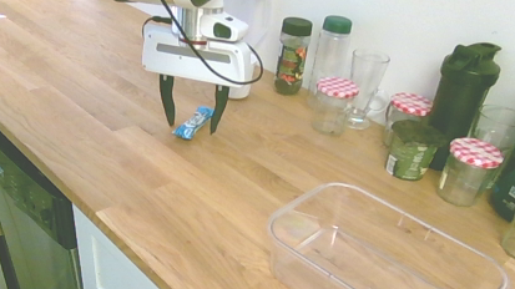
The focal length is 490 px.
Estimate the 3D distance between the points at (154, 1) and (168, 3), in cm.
2.5
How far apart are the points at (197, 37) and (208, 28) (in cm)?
3.2
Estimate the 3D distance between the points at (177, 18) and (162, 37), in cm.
6.0
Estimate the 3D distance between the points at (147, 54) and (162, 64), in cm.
3.3
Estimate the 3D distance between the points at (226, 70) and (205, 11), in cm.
10.0
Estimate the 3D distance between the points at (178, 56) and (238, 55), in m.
0.12
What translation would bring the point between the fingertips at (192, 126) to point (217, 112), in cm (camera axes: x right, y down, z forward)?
4.9, -1.7, -4.4
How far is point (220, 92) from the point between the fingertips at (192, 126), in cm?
9.6
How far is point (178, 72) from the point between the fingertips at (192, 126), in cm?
10.6
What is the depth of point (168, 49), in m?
0.86
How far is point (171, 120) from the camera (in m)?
0.93
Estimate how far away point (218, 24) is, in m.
0.79
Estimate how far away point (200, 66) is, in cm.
85.0
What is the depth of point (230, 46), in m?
0.81
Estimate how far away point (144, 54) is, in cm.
87.6
